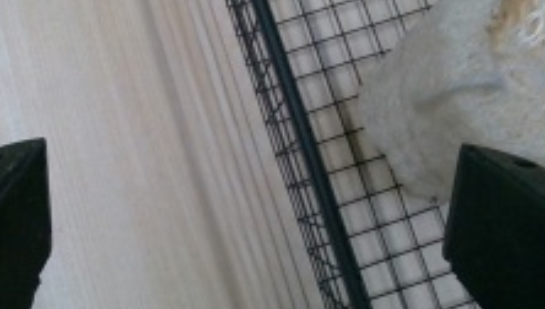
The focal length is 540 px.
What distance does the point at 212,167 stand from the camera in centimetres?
21.8

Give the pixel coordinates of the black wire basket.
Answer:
(290,114)

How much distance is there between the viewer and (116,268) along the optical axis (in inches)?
8.26

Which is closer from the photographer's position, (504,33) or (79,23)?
(504,33)

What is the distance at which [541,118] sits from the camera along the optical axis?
0.145 m

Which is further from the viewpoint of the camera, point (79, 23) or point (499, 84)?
point (79, 23)

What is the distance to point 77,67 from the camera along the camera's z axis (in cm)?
21.5

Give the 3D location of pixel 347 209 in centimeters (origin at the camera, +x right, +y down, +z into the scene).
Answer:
(2.9, 2.2, 22.3)

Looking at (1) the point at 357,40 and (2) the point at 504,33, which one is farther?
(1) the point at 357,40

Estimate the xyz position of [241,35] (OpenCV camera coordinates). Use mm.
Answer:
(-13, -50, 224)

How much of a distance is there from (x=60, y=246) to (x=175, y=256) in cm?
4.7

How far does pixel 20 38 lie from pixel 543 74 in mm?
190

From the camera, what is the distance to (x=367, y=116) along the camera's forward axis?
0.214m

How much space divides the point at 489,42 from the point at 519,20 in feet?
0.042

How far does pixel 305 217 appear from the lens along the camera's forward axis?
0.220 metres

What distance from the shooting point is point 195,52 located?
0.221 metres

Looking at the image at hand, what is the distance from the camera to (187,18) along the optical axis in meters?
0.222

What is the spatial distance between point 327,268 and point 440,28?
107mm
